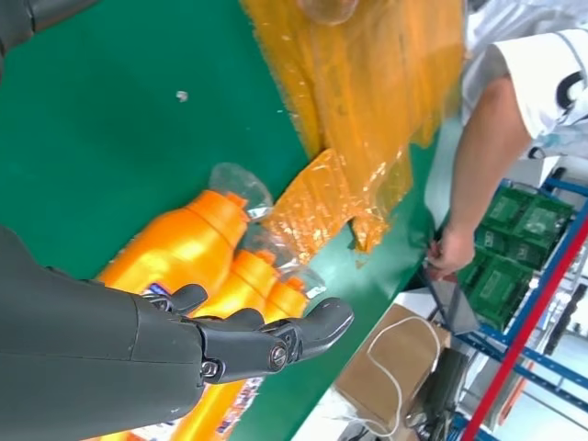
**Depth reading at the point at [96, 26]?
1: 25 millimetres
2: 116 millimetres
3: 54 millimetres
4: 249 millimetres**
4

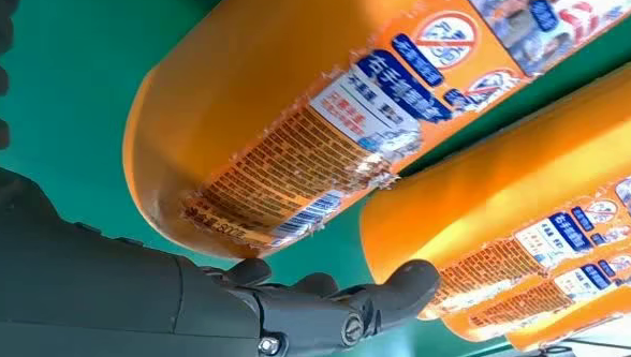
**Depth reading at the point at [614, 208]?
1: 216 millimetres
2: 105 millimetres**
1

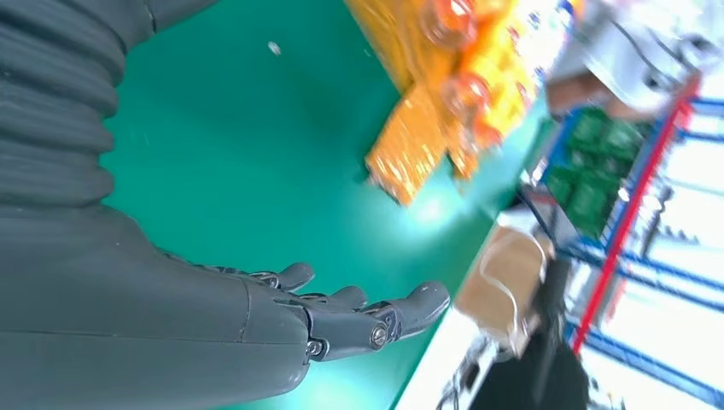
**Depth reading at the point at [500, 61]?
1: 292 millimetres
2: 456 millimetres**
2

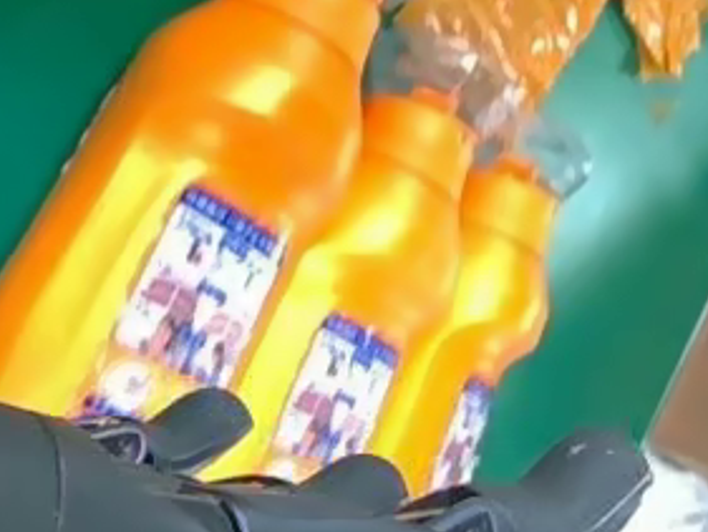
**Depth reading at the point at [371, 291]?
1: 397 millimetres
2: 808 millimetres**
1

